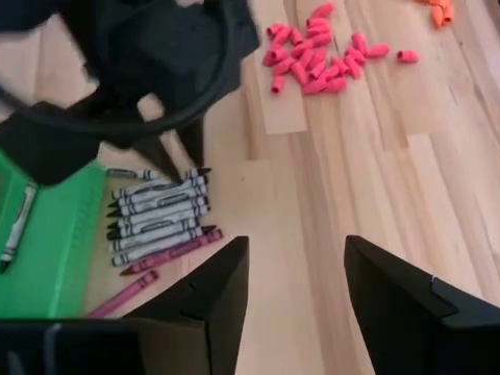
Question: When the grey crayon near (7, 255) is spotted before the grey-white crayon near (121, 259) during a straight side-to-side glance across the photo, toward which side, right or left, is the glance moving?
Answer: right

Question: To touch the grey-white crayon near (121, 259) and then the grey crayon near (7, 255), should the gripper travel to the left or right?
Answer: left

